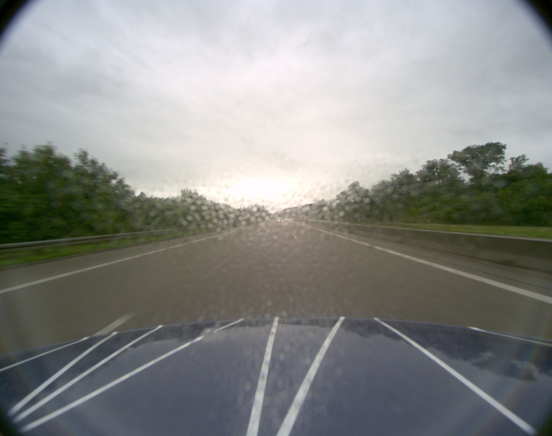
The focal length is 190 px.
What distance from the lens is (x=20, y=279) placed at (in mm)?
5984

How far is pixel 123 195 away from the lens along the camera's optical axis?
73.5 feet

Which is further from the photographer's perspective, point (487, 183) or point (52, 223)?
point (487, 183)

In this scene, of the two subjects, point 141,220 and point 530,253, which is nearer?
point 530,253

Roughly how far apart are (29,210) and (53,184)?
359 cm

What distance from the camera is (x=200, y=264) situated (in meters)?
7.46

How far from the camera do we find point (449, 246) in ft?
25.9

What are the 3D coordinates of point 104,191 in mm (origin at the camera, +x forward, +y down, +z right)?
(16874, -2486, -14982)

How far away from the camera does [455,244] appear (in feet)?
25.2

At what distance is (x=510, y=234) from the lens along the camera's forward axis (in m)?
20.4

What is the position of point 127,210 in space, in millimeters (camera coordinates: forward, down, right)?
(21432, -1052, -16575)

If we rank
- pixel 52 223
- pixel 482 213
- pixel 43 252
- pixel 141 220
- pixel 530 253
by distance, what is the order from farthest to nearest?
1. pixel 482 213
2. pixel 141 220
3. pixel 52 223
4. pixel 43 252
5. pixel 530 253

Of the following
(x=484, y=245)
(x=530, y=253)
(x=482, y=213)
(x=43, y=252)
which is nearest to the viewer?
(x=530, y=253)

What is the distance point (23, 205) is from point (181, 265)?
1196 cm

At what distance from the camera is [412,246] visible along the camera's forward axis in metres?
9.94

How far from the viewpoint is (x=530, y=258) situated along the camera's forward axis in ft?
17.5

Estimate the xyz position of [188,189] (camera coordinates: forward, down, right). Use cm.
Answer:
(3430, -537, -1566)

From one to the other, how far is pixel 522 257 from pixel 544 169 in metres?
127

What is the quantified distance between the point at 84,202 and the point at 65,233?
97.0 inches

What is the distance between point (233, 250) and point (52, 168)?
14.6 metres

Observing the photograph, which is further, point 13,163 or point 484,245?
point 13,163

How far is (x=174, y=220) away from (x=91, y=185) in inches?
403

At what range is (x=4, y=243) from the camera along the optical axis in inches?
407
